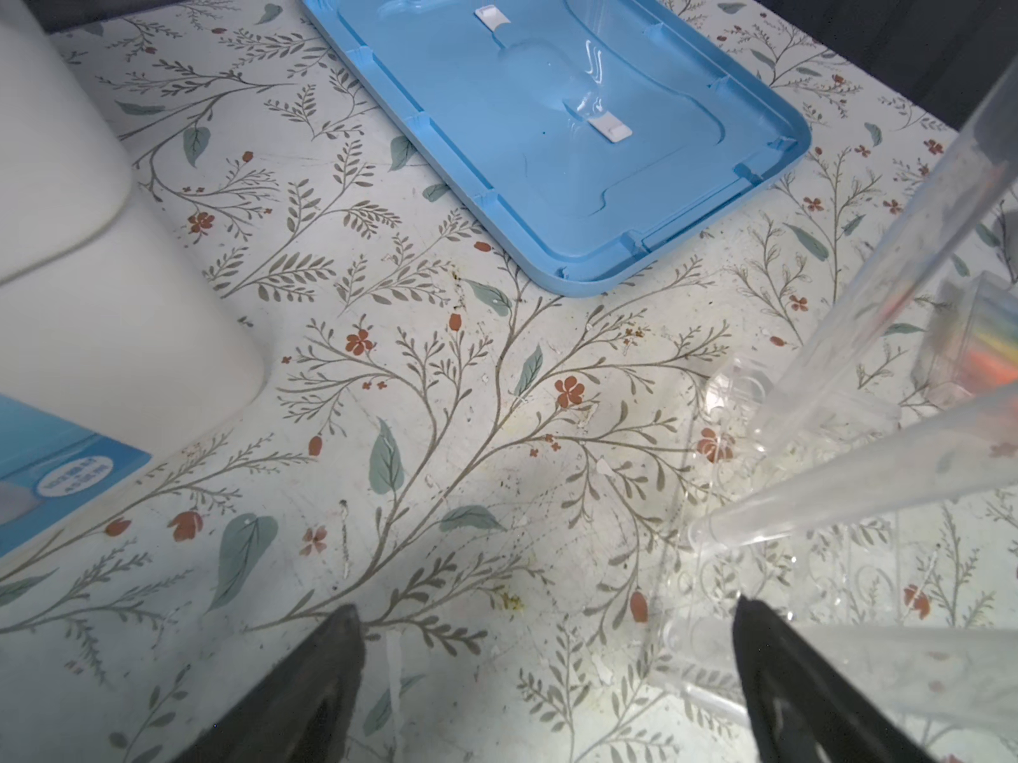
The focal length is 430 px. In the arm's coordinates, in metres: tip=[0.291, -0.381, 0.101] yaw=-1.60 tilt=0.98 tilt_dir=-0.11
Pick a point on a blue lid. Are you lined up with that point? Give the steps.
Blue lid: pixel (588, 205)
Going straight down, the gripper lands at: (520, 633)
Offset right in the image ~ 0.035 m
Offset up in the image ~ 0.215 m
Image right, in the arm's axes = (cos(yaw), sin(yaw)) = (cos(-1.60), sin(-1.60)) = (-0.029, -1.000)
Image up, in the arm's axes = (-sin(yaw), cos(yaw)) = (1.000, -0.029)
Move = offset right * image right + offset up * image up = 0.035 * (-0.029, -1.000) + 0.215 * (1.000, -0.029) = (0.214, -0.041) m
Goal = tip + move = (0.291, -0.381) + (0.214, -0.041) = (0.505, -0.422) m
Length of the move = sqrt(0.214**2 + (-0.041)**2) = 0.218 m
Lined up (within 0.02 m)? 0.218 >= 0.02, so no
